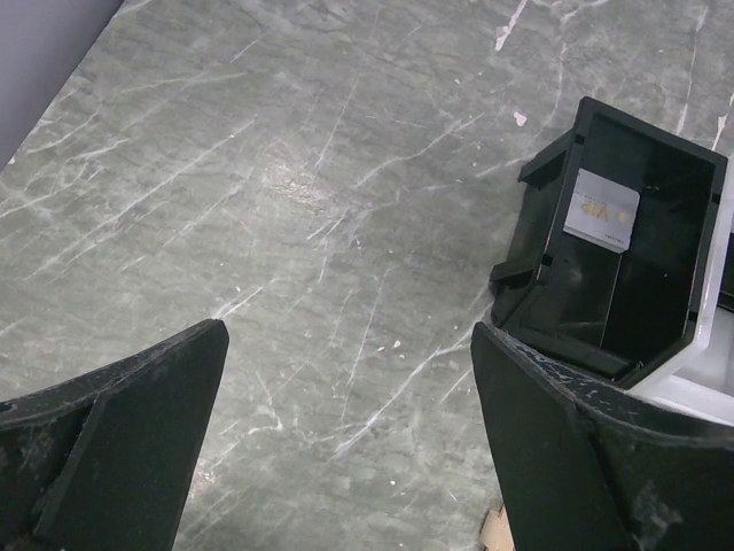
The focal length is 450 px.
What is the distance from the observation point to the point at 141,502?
97 millimetres

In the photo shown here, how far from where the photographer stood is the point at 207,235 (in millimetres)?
335

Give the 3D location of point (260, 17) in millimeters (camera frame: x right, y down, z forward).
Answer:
(-86, -213, 363)

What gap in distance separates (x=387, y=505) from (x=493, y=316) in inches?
6.44

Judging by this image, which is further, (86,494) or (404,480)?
(404,480)

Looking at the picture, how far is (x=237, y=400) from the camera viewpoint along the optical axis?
32.3 cm

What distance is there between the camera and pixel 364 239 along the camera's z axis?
0.353m

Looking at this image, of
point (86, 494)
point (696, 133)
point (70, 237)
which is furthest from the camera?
point (696, 133)

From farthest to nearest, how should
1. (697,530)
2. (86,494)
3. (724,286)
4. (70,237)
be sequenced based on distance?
(724,286) → (70,237) → (86,494) → (697,530)

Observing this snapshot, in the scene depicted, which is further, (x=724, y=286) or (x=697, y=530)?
(x=724, y=286)

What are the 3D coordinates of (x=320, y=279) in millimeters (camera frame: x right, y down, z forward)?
(-34, 1, 343)

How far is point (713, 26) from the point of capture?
434mm

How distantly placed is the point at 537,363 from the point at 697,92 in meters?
0.457

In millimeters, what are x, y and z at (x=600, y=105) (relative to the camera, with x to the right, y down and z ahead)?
(163, -120, 309)

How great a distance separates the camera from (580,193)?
375 mm

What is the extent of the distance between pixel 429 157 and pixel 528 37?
0.501ft

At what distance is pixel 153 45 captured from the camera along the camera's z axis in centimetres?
34.7

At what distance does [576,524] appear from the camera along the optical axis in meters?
0.084

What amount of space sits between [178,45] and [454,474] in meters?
0.396

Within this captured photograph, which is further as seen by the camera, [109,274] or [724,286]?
[724,286]

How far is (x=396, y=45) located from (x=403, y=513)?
375mm

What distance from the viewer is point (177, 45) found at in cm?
35.0

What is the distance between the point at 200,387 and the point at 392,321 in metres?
0.228
